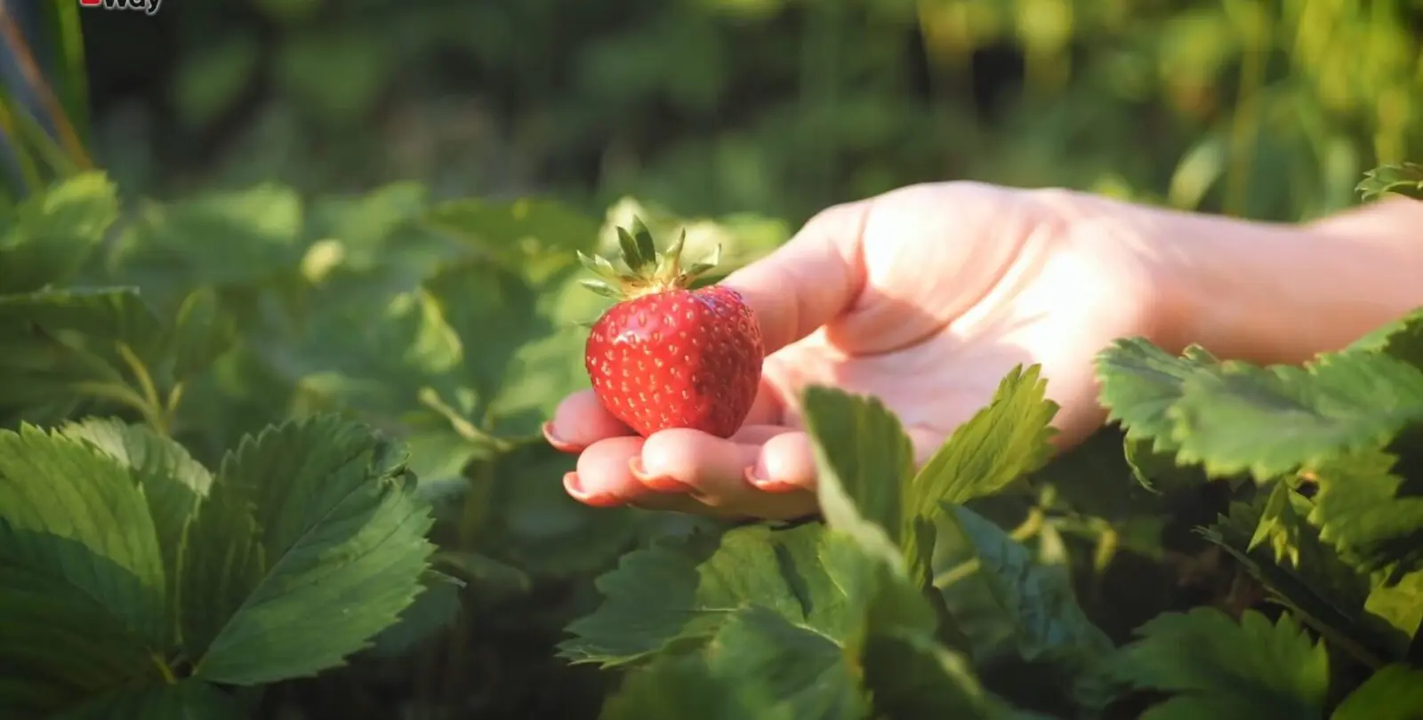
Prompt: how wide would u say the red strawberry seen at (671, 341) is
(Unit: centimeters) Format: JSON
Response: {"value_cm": 4}

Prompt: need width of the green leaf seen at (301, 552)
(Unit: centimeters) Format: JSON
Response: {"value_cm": 5}

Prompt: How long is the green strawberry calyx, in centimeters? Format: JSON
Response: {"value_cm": 3}

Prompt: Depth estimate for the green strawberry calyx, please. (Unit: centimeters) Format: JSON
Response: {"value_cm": 42}

